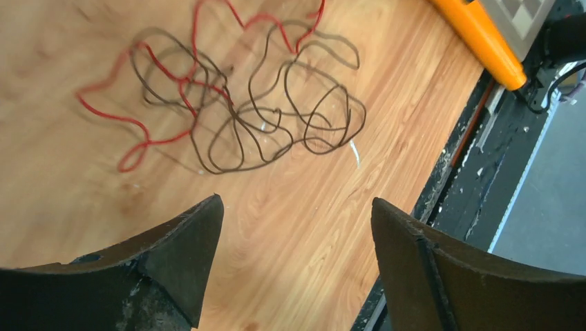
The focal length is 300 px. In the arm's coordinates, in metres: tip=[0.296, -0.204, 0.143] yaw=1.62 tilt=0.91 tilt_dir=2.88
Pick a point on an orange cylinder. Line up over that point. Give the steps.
Orange cylinder: pixel (466, 16)
Spot straight below the gripper: (241, 180)
Offset right in the picture ≈ 0.250 m
Offset up in the picture ≈ 0.185 m
Picture right, in the arm's axes = (cos(yaw), sin(yaw)) = (cos(1.62), sin(1.62)) = (-0.049, 0.999)
Picture up, in the arm's axes = (-sin(yaw), cos(yaw)) = (-0.999, -0.049)
Move = offset right × picture right + offset up × picture up = 0.250 × (-0.049, 0.999) + 0.185 × (-0.999, -0.049) = (-0.197, 0.241) m
New position = tip + move = (0.296, -0.204) + (-0.197, 0.241) = (0.099, 0.037) m
Length of the move = √((-0.197)² + 0.241²) = 0.311 m
Lined up already (within 0.02 m)? 0.311 ≥ 0.02, so no
